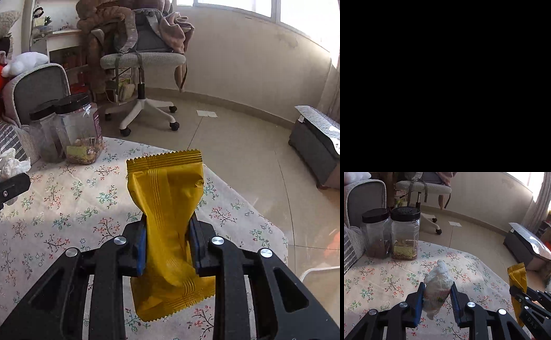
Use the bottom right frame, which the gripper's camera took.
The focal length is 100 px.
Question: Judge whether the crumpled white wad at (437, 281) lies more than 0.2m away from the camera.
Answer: No.

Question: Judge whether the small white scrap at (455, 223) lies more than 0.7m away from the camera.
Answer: Yes.

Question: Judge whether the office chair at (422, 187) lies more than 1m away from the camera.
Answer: No.

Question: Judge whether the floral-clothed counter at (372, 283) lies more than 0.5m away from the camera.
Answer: No.

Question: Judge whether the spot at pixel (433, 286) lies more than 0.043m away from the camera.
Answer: Yes.

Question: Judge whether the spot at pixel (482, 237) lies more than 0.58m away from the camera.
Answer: Yes.

